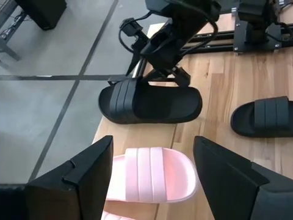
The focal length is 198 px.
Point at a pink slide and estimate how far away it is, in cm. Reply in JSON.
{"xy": [152, 174], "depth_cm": 34.2}
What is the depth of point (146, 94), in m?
0.506
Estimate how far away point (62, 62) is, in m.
2.609
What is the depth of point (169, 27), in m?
0.384
